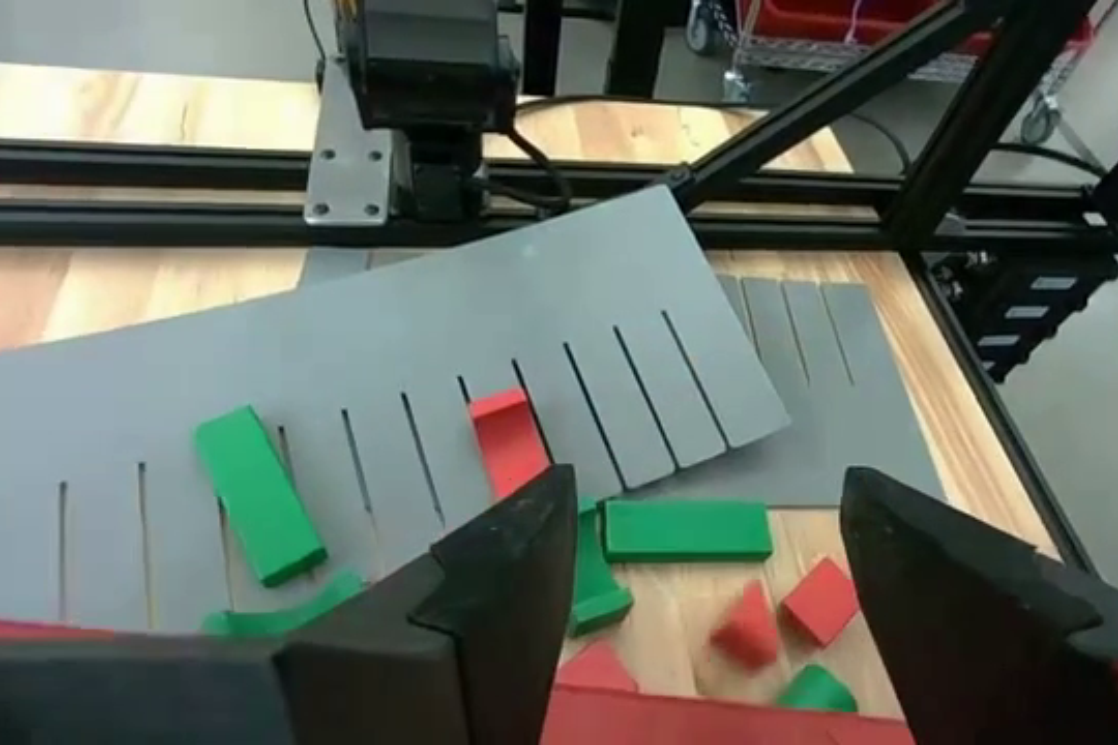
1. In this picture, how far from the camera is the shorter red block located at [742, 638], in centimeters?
33.5 cm.
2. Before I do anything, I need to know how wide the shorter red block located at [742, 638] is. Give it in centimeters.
2.9 cm.
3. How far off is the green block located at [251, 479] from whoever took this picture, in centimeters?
32.3 cm.
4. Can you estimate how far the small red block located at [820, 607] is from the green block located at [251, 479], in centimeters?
29.1 cm.
